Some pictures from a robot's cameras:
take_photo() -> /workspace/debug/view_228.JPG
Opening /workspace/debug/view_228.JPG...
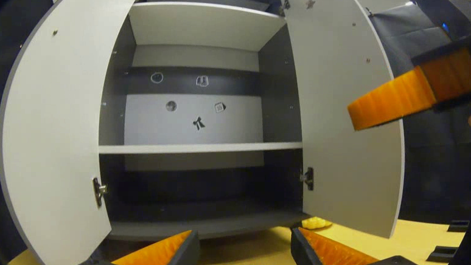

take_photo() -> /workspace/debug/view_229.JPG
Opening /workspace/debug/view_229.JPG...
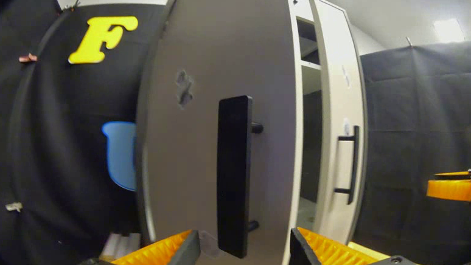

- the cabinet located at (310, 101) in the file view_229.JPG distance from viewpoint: 664 mm
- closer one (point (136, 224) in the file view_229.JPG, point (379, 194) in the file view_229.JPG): point (136, 224) in the file view_229.JPG
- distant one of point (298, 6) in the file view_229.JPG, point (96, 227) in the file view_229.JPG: point (96, 227) in the file view_229.JPG
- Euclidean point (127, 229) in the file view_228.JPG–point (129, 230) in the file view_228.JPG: 9 mm
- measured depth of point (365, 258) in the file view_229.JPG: 72 mm
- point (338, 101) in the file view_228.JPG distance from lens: 344 mm
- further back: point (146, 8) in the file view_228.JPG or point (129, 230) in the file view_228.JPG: point (146, 8) in the file view_228.JPG
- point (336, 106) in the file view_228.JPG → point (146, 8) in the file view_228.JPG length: 593 mm
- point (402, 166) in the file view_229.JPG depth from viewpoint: 767 mm
